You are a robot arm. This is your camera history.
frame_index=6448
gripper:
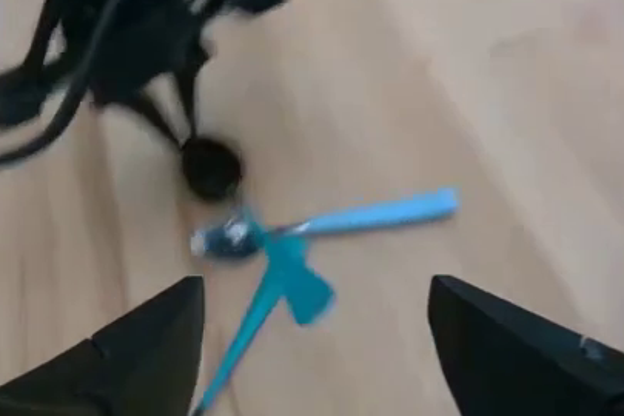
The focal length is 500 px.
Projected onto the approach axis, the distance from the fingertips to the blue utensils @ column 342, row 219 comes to 185 millimetres.
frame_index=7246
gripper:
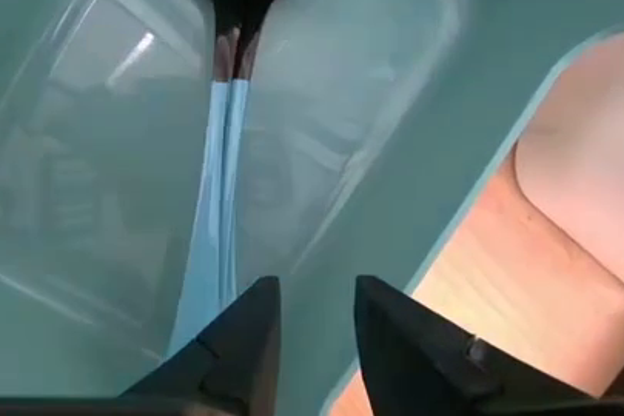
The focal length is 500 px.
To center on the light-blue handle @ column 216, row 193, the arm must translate left.
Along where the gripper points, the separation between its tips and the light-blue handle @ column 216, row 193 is 63 millimetres.
